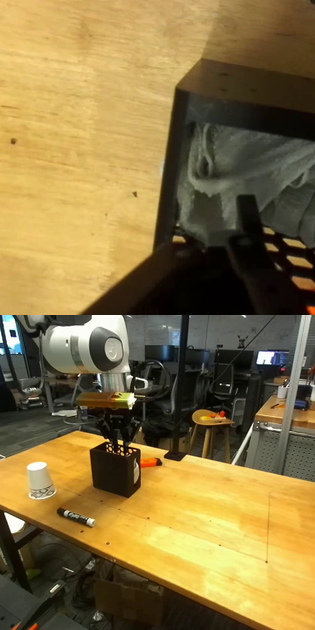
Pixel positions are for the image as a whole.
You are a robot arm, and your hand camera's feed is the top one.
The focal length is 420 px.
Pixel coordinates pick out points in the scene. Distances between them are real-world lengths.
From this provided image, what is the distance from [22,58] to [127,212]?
0.128 metres

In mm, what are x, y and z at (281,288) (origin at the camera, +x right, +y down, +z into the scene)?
(28, 30, 93)

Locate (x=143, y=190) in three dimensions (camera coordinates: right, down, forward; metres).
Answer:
(-0.010, 0.024, 0.309)

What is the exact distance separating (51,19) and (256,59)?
0.134m

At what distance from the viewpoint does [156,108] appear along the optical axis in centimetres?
28.9

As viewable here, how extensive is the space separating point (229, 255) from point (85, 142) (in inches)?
8.03

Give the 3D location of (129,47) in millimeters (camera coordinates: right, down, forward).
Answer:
(-17, -72, 280)

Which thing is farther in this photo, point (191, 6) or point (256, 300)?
point (191, 6)

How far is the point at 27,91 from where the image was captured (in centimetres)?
30.2

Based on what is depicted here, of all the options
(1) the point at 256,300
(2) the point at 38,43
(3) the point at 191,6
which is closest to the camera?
(1) the point at 256,300

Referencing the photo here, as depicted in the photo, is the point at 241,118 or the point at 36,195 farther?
the point at 36,195

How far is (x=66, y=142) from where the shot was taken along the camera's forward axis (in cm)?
30.8

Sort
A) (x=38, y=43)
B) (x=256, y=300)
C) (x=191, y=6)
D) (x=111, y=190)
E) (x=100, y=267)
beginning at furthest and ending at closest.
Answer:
(x=100, y=267) > (x=111, y=190) > (x=38, y=43) > (x=191, y=6) > (x=256, y=300)

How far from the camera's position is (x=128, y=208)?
31.6 centimetres

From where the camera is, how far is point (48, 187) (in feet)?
1.054

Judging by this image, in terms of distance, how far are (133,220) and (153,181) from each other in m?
0.036

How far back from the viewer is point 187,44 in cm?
27.3

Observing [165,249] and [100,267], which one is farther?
[100,267]

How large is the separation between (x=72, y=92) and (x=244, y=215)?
0.186 metres

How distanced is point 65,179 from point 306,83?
181 millimetres

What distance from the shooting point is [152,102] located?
289 millimetres

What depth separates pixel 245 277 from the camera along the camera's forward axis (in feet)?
0.325

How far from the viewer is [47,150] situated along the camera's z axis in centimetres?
31.3
